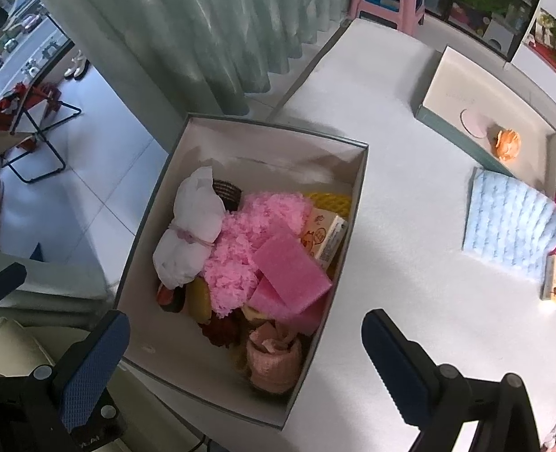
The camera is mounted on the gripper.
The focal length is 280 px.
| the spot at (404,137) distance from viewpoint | 14.4 in |
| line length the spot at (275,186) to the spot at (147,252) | 7.0 in |
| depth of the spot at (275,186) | 14.1 in |
